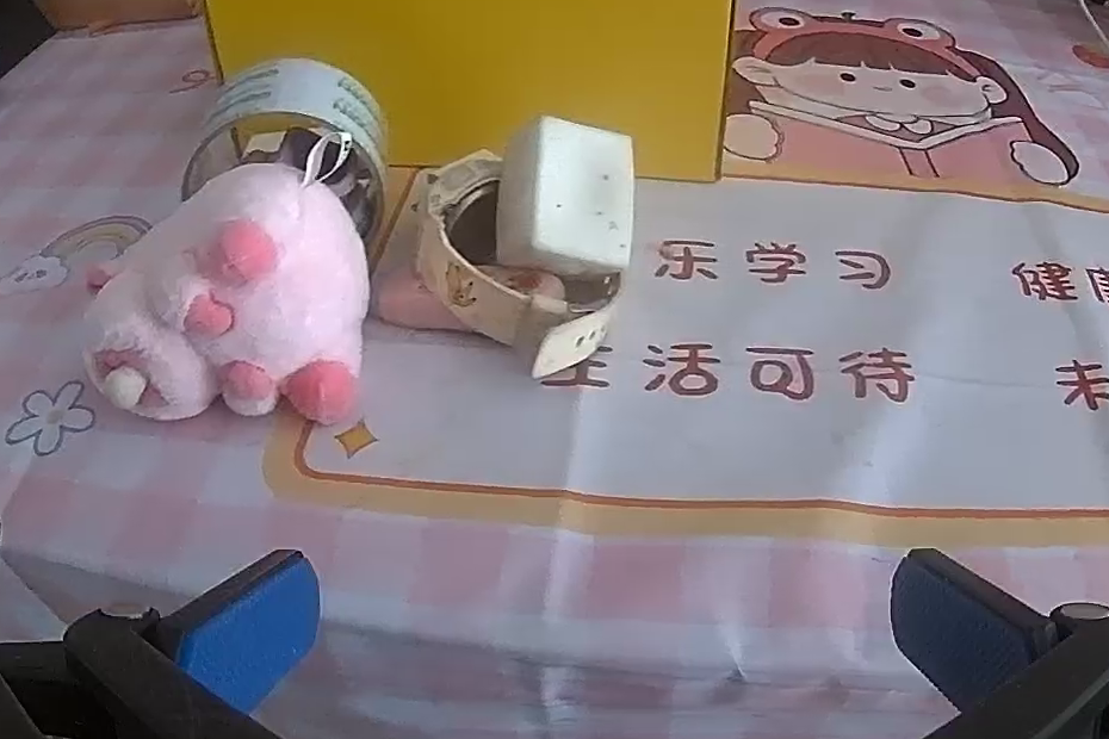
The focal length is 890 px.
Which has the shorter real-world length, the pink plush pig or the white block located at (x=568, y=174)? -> the white block
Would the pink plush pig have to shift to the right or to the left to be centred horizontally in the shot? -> right
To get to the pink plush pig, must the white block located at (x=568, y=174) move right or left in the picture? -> left
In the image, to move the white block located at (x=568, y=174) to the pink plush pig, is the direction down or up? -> down
